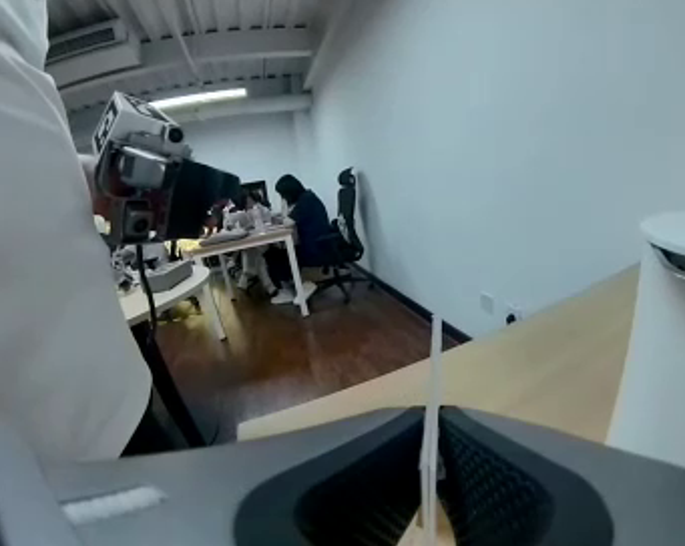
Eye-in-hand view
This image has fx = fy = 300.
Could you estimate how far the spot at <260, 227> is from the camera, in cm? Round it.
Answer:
294 cm
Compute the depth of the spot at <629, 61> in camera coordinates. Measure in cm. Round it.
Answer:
44 cm
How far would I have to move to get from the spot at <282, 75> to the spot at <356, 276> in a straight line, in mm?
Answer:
3720 mm
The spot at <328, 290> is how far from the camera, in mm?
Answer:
3320 mm
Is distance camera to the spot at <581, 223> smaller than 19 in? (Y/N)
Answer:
N
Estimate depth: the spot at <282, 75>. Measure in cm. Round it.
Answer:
463 cm
